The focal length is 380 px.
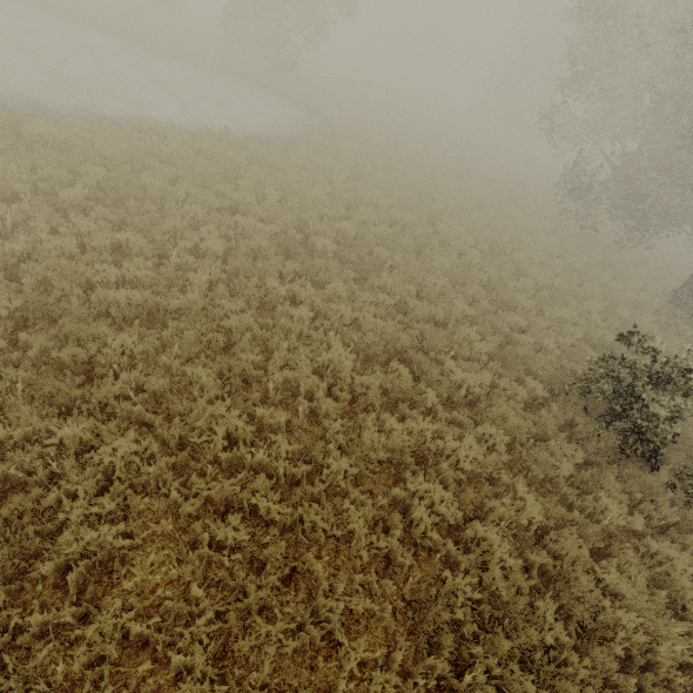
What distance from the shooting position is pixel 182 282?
7699 millimetres

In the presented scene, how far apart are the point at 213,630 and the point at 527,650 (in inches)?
153

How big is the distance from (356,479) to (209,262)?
5.46 m

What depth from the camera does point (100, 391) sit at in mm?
4748

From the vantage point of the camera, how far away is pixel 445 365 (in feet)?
25.7

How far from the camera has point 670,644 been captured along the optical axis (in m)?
4.98

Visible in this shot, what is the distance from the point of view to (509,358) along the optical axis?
874 cm

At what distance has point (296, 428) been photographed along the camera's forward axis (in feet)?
19.9

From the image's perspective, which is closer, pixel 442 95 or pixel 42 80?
pixel 42 80

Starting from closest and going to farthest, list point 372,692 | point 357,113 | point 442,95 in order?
point 372,692 → point 357,113 → point 442,95

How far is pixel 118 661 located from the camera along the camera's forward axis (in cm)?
342

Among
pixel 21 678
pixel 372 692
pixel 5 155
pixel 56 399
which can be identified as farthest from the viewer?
pixel 5 155

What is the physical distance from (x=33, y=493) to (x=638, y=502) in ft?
31.4

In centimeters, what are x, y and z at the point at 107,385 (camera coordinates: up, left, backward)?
(-53, 320, -493)

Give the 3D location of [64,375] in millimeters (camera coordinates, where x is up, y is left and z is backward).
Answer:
(-428, 4163, -5426)

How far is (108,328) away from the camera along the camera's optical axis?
18.9 ft

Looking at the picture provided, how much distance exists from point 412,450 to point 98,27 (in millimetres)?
32191

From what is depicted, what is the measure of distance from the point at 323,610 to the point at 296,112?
26.5m

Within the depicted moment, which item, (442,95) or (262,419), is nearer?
(262,419)

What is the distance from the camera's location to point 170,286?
292 inches

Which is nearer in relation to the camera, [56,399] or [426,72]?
[56,399]

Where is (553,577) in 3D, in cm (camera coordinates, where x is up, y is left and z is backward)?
(-319, -286, -517)

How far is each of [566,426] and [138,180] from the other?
39.3 feet
